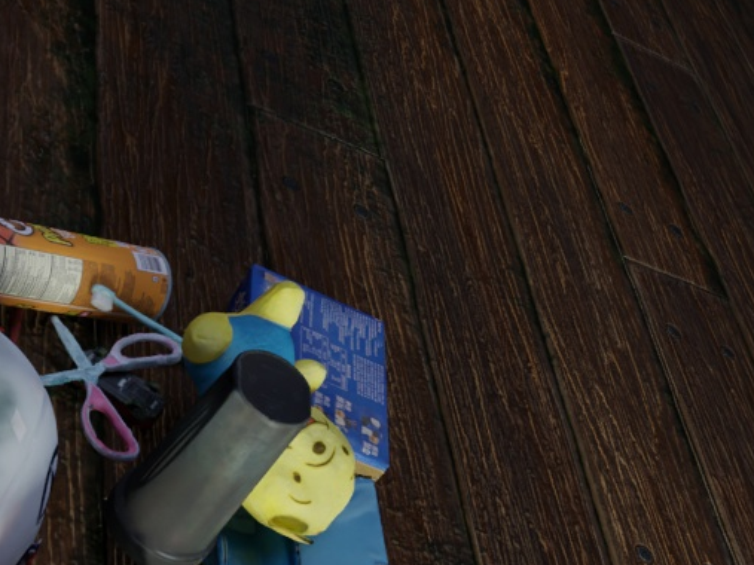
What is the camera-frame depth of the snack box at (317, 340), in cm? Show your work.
Opposite edges: (246, 276), (390, 462)
Real size across the line of sight ≈ 22.7 cm
Apparent size = √((390 − 246)² + (462 − 276)²) = 235 px
Focal length ≈ 1360 px
Depth = focal length × real size / apparent size = 1360 × 22.7 / 235 = 131.4 cm
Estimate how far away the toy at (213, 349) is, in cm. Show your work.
Opposite edges: (216, 312), (308, 543)
Real size across the line of sight ≈ 21.2 cm
Apparent size = √((308 − 216)² + (543 − 312)²) = 249 px
Depth = focal length × real size / apparent size = 1360 × 21.2 / 249 = 115.8 cm
